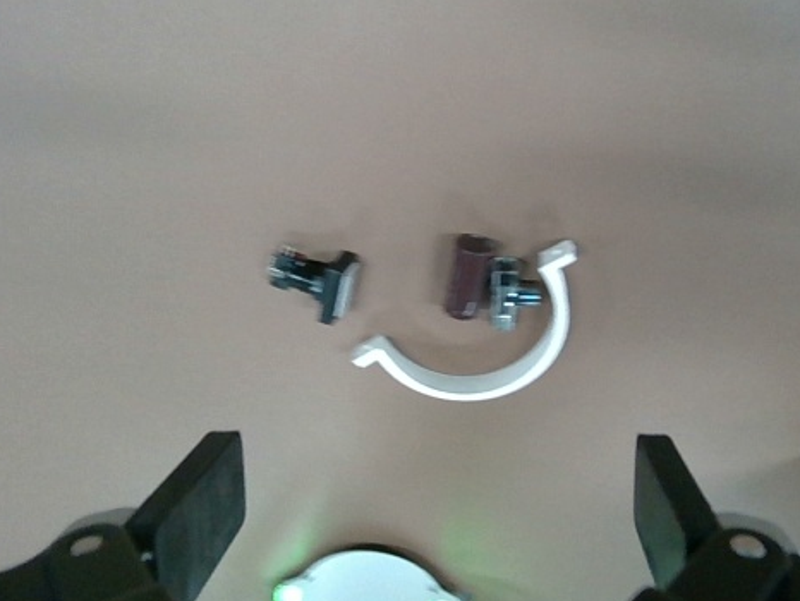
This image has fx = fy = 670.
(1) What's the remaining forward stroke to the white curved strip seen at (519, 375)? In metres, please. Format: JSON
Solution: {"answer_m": 0.373}
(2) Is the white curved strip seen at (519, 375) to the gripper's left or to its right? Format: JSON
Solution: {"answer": "right"}
